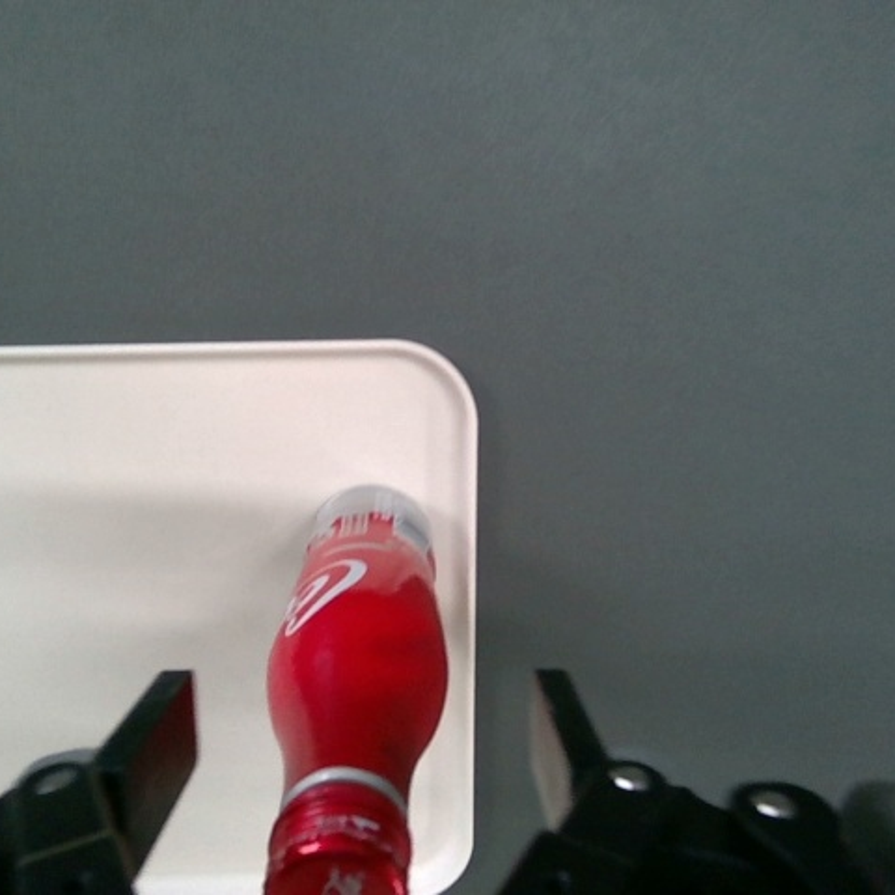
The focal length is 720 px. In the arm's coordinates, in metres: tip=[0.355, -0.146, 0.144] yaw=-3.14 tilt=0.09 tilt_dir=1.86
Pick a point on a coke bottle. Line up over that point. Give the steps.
Coke bottle: pixel (357, 666)
Going straight down, the gripper lands at: (359, 625)
Error right in the picture ~ -0.001 m
Error up in the picture ~ -0.004 m
Picture right, in the arm's axes = (cos(yaw), sin(yaw)) = (cos(-3.14), sin(-3.14)) = (-1.000, -0.002)
Picture up, in the arm's axes = (-sin(yaw), cos(yaw)) = (0.002, -1.000)
Move = error right * picture right + error up * picture up = -0.001 * (-1.000, -0.002) + (-0.004) * (0.002, -1.000) = (0.001, 0.004) m
Target = tip + move = (0.355, -0.146) + (0.001, 0.004) = (0.356, -0.142) m
Distance to move = sqrt(0.001**2 + 0.004**2) = 0.004 m
Lined up before the move (within 0.02 m)? 0.004 < 0.02, so yes
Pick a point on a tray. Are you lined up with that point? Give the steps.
Tray: pixel (38, 530)
Going straight down, the gripper lands at: (359, 625)
Error right in the picture ~ -0.141 m
Error up in the picture ~ -0.010 m (measured in the arm's xy plane; from this camera angle, the point appears above the landing spot)
Picture right, in the arm's axes = (cos(yaw), sin(yaw)) = (cos(-3.14), sin(-3.14)) = (-1.000, -0.002)
Picture up, in the arm's axes = (-sin(yaw), cos(yaw)) = (0.002, -1.000)
Move = error right * picture right + error up * picture up = -0.141 * (-1.000, -0.002) + (-0.010) * (0.002, -1.000) = (0.141, 0.010) m
Target = tip + move = (0.355, -0.146) + (0.141, 0.010) = (0.496, -0.136) m
Distance to move = sqrt(0.141**2 + 0.010**2) = 0.141 m
Lined up (within 0.02 m)? 0.141 >= 0.02, so no
